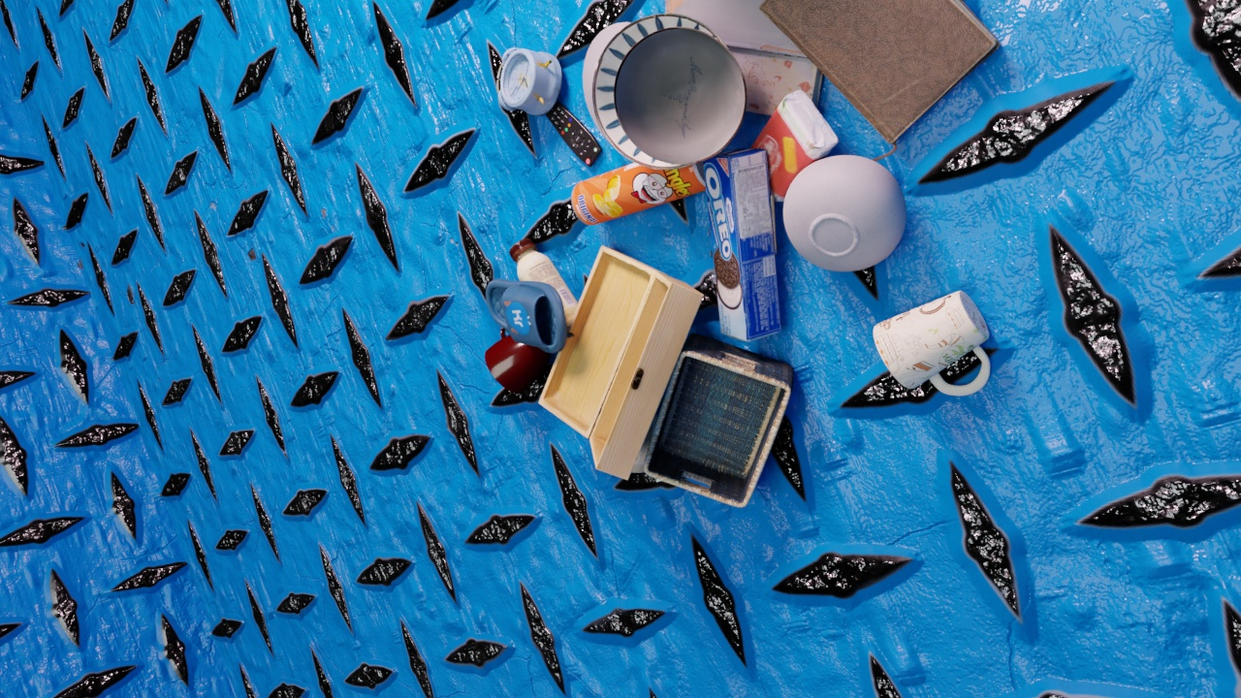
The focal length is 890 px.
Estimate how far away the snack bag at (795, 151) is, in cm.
102.3
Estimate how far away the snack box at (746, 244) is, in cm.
107.3
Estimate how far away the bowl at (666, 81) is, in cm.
107.7
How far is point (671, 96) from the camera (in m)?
0.983
